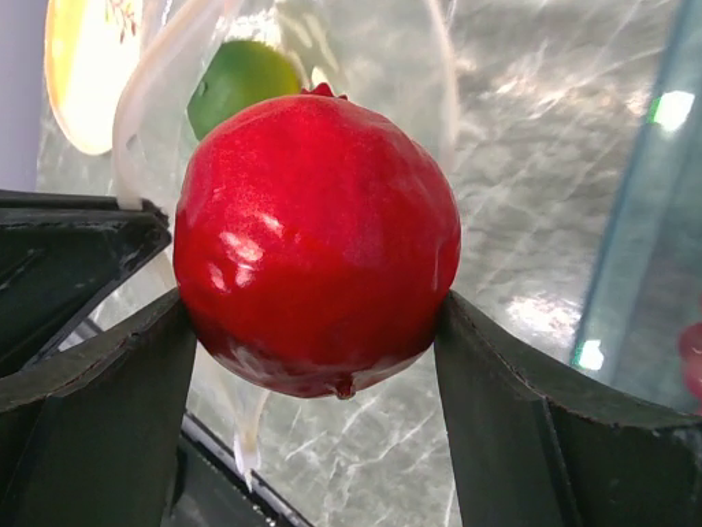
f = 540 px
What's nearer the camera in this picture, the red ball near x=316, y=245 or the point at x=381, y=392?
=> The red ball near x=316, y=245
